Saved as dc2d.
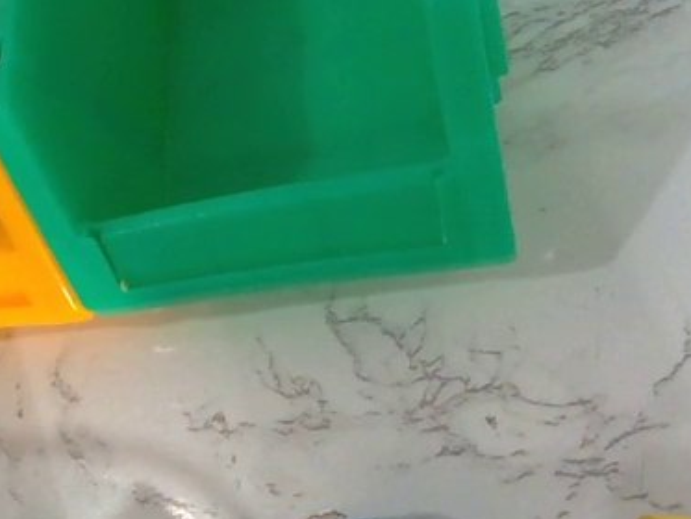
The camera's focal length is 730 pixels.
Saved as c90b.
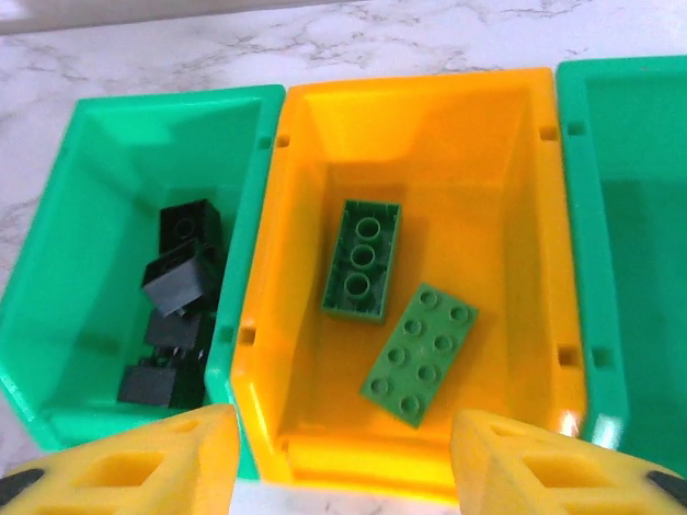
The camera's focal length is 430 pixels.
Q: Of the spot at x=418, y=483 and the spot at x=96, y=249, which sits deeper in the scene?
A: The spot at x=96, y=249
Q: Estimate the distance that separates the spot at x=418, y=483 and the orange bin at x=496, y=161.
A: 6.4 inches
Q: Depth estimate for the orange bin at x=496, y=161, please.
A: 9.1 inches
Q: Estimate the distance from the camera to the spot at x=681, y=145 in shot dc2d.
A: 7.8 inches
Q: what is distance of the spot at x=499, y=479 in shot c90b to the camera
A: 2.6 inches
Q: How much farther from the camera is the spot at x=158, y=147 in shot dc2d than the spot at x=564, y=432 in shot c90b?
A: 3.9 inches
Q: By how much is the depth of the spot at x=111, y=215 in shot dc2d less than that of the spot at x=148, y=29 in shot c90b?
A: 6.5 inches
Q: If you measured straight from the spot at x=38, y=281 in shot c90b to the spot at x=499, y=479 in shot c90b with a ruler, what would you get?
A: 8.8 inches
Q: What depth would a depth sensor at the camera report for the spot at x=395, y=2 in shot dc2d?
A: 9.2 inches
